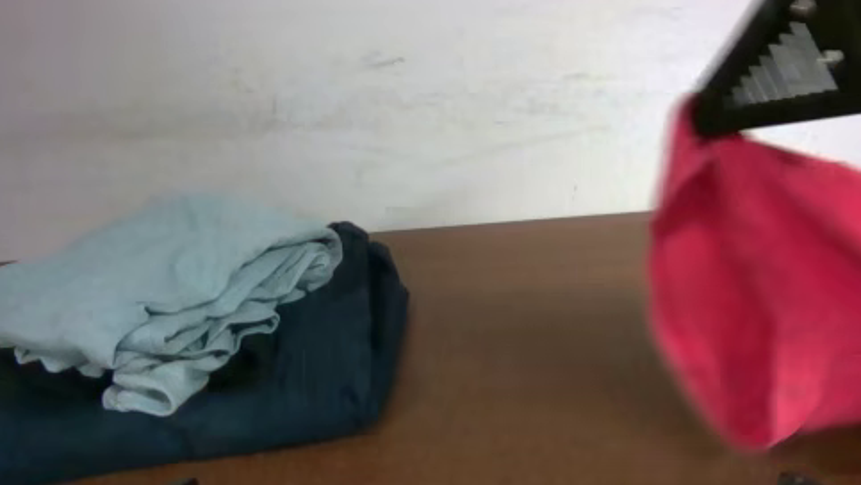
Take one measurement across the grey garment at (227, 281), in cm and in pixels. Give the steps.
True size: about 20.3 cm
Edges: (37, 360), (337, 236)
Size in pixels = sqrt((337 - 37)^2 + (360 - 236)^2) = 325 px
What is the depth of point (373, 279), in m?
0.475
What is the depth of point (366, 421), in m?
0.341
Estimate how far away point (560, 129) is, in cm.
58.0
